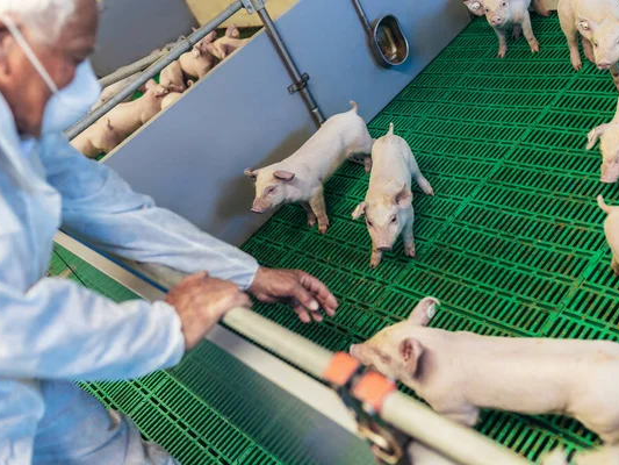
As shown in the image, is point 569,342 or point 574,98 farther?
point 574,98

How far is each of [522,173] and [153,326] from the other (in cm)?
221

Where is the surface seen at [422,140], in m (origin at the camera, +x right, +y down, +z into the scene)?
(0.67, -0.55, 3.58)

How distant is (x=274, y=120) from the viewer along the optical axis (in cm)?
354

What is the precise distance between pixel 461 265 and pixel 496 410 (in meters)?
0.76

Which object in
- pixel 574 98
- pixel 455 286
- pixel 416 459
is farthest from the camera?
pixel 574 98

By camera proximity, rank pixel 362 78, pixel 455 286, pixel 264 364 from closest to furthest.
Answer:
pixel 264 364 → pixel 455 286 → pixel 362 78

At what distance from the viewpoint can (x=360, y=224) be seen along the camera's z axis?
327 cm

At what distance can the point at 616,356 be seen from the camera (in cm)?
174

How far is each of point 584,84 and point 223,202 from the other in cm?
211

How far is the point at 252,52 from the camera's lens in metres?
3.34

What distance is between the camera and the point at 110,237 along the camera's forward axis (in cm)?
183

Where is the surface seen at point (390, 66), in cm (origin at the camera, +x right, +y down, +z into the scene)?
(53, -109, 393)

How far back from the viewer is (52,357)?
48.4 inches

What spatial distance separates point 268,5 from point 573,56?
2.15 meters

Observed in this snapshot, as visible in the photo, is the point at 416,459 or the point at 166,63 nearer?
the point at 416,459

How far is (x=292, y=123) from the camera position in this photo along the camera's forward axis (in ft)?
12.0

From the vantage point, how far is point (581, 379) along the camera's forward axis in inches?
68.0

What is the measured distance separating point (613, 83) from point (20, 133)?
2.98 metres

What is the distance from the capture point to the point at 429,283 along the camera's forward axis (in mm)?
2719

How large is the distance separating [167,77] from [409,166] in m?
2.49

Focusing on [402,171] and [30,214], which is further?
[402,171]

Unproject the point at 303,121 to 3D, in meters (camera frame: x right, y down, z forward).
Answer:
(-0.04, -0.69, 3.71)
